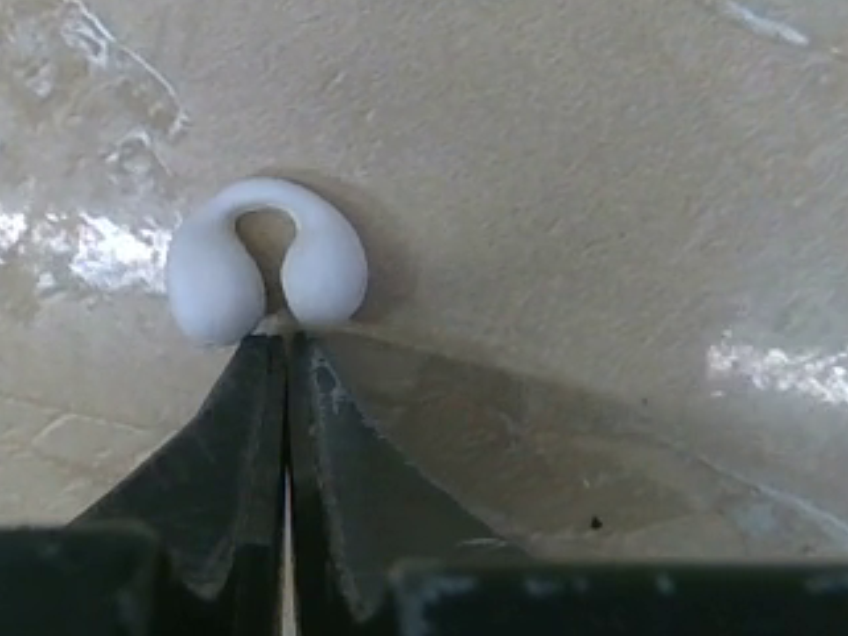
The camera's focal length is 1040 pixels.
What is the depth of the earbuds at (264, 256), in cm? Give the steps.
True size: about 2.9 cm
Edge pixels: (166, 275), (360, 238)
Apparent size = sqrt((360 - 166)^2 + (275 - 238)^2) = 197 px
Depth = focal length * true size / apparent size = 1040 * 2.9 / 197 = 15.3 cm
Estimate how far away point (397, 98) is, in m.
0.141
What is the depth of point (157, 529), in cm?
8.0
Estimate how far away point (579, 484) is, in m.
0.144
